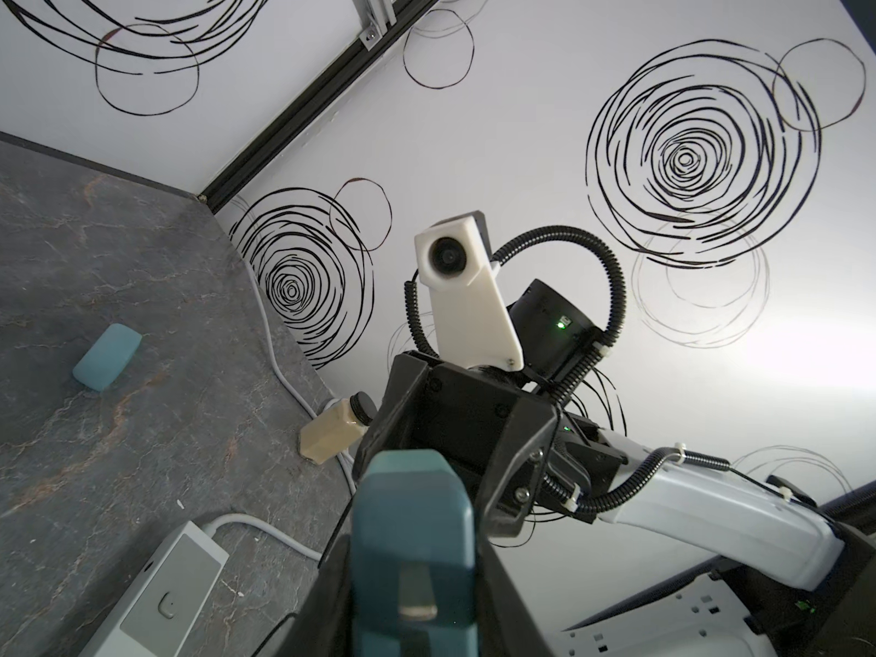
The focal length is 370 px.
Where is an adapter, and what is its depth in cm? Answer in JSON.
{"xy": [411, 540], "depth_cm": 7.3}
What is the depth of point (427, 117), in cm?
62.9
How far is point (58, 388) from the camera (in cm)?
28.7
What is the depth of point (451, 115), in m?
0.622
